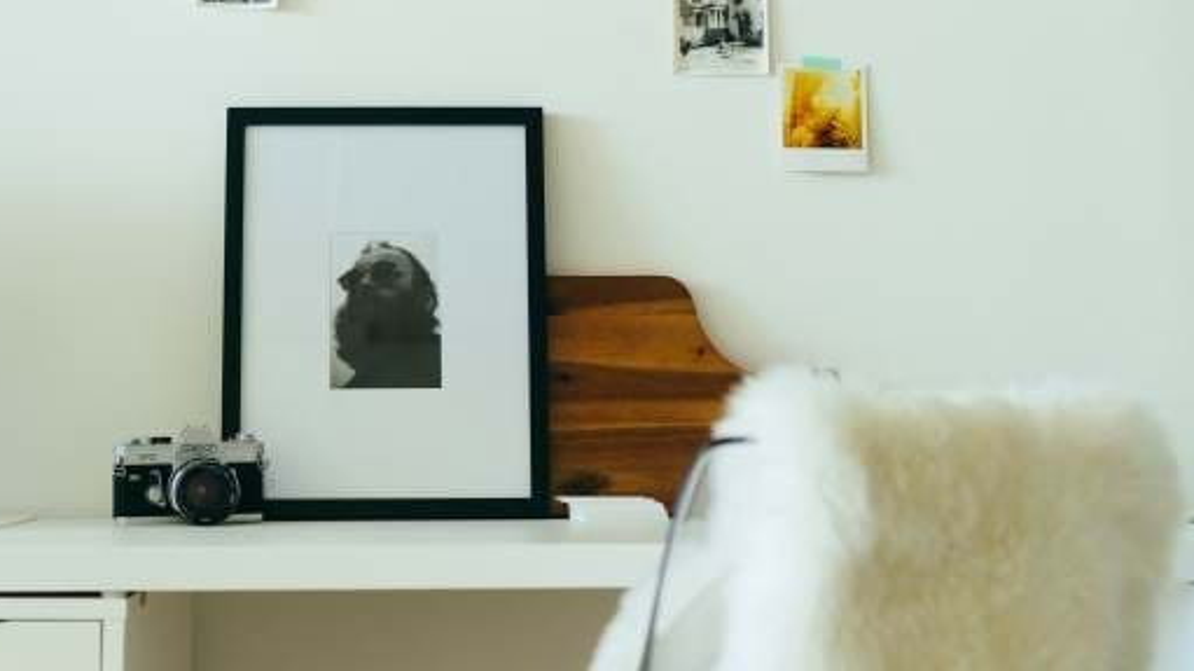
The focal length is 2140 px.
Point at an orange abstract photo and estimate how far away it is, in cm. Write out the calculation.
Pixel: (825, 120)
Endpoints: (816, 68), (832, 169)
Span in the image = √((832 − 816)² + (169 − 68)²) = 102 px
Actual span ≈ 10.3 cm
Depth = focal length × actual span / span in the image = 2140 × 10.3 / 102 = 216.1 cm
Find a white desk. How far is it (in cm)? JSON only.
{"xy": [297, 559], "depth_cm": 178.1}
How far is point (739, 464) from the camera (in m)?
1.397
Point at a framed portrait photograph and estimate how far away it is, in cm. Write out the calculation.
Pixel: (386, 309)
Endpoints: (363, 108), (414, 515)
Span in the image = √((414 − 363)² + (515 − 108)²) = 410 px
Actual span ≈ 40.6 cm
Depth = focal length × actual span / span in the image = 2140 × 40.6 / 410 = 211.9 cm
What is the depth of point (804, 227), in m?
2.159
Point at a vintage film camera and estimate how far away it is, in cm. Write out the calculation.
Pixel: (190, 478)
Endpoints: (113, 480), (260, 478)
Span in the image = √((260 − 113)² + (480 − 478)²) = 147 px
Actual span ≈ 13.7 cm
Depth = focal length × actual span / span in the image = 2140 × 13.7 / 147 = 199.4 cm
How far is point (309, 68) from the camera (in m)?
2.163
